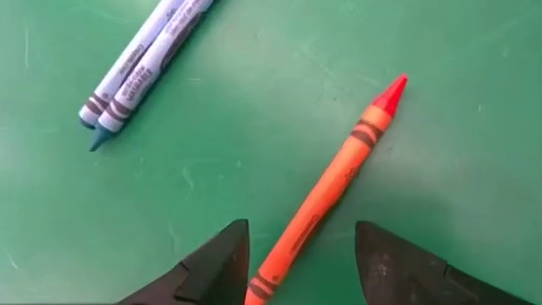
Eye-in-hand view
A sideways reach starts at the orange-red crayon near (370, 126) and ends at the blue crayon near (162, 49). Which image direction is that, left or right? Left.
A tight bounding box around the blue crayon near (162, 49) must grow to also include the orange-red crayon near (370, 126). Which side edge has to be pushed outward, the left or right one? Right.
